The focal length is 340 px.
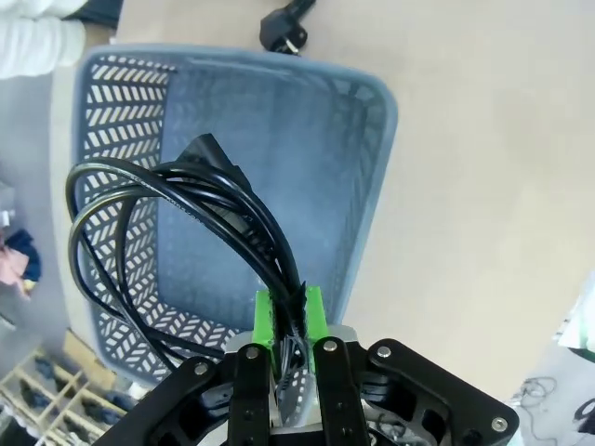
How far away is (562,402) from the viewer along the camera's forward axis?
1382 mm

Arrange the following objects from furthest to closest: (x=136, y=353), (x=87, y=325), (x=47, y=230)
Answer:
(x=87, y=325) → (x=47, y=230) → (x=136, y=353)

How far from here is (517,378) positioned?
356 millimetres

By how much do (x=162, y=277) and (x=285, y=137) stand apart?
230mm

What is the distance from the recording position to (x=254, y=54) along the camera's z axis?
16.9 cm

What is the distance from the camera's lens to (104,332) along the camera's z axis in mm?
298

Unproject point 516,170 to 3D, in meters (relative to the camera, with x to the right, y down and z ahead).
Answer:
(0.210, -0.055, 0.274)

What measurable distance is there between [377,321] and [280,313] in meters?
0.249

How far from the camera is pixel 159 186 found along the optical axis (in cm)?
11.8

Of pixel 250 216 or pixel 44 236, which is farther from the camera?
pixel 44 236

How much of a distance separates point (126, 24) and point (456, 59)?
13.42 inches

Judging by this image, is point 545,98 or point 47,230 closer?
point 545,98

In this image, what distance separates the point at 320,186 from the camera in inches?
12.47

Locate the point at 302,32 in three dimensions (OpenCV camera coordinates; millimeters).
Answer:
(3, -165, 252)

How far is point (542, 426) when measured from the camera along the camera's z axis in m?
1.464

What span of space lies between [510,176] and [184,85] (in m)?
0.331

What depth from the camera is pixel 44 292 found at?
6.011 feet

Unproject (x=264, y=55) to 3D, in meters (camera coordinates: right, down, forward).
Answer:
(-0.019, -0.095, 0.168)

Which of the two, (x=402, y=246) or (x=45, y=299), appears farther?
(x=45, y=299)

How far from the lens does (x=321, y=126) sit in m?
0.296

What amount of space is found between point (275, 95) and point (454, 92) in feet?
0.534

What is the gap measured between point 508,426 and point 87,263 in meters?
0.310

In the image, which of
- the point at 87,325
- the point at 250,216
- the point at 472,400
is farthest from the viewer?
the point at 87,325
